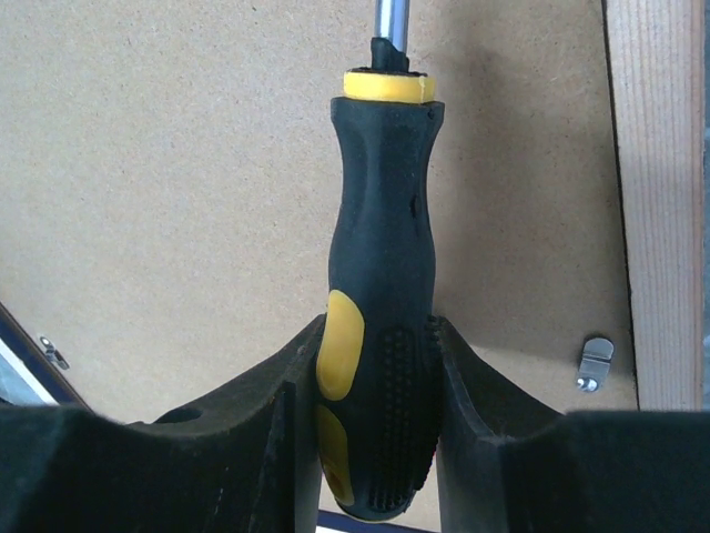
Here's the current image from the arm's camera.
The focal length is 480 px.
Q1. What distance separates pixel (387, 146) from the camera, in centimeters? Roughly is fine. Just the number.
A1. 9

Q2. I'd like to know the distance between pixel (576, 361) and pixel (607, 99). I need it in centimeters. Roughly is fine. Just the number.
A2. 8

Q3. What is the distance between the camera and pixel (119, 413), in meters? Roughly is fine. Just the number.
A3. 0.30

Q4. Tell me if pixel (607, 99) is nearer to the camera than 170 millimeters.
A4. yep

